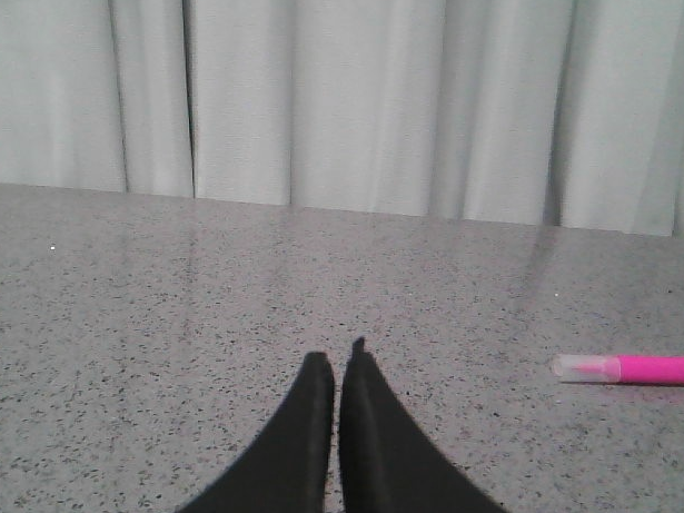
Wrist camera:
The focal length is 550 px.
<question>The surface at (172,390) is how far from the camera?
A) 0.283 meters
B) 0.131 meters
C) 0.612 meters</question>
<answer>A</answer>
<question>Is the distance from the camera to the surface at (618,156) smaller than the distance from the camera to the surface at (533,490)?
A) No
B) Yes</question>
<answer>A</answer>
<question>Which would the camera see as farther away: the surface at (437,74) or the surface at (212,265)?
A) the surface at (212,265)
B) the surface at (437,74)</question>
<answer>B</answer>
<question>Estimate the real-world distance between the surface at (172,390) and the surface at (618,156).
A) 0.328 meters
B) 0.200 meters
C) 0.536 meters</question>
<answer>C</answer>
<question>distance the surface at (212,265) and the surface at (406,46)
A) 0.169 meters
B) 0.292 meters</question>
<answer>B</answer>
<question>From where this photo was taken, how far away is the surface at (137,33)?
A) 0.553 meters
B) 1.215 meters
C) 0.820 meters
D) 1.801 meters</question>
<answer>A</answer>
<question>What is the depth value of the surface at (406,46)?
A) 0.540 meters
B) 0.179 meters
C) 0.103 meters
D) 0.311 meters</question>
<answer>A</answer>
